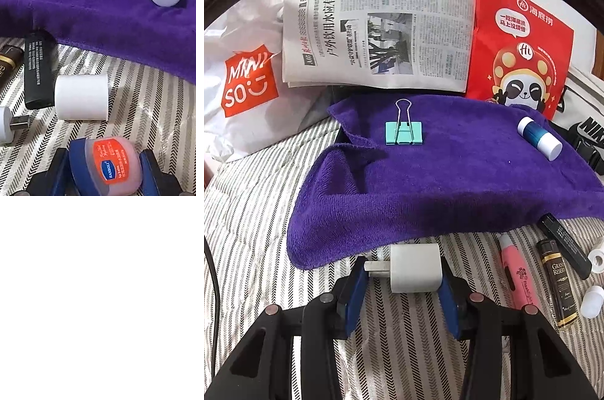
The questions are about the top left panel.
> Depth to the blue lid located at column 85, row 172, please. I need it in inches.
It's about 4.0 in away.
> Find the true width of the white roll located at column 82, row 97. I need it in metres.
It measures about 0.031 m.
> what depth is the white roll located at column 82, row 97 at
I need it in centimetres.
Around 12.6 cm.
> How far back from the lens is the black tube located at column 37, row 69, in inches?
It's 6.2 in away.
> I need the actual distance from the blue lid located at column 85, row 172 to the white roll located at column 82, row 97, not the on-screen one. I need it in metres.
Roughly 0.044 m.
